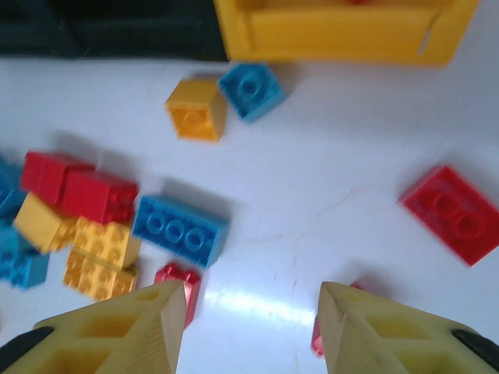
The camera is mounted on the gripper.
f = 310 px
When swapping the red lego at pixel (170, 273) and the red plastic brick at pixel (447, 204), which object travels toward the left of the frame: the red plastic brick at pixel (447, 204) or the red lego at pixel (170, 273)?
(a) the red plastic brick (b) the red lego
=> a
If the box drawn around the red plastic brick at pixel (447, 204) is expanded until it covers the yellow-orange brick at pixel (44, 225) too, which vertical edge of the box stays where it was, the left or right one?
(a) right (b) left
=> a
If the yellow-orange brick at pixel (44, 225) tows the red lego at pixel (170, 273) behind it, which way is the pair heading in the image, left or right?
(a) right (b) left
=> b
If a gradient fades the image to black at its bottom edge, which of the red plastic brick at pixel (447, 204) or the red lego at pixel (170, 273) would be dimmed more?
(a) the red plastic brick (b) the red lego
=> b
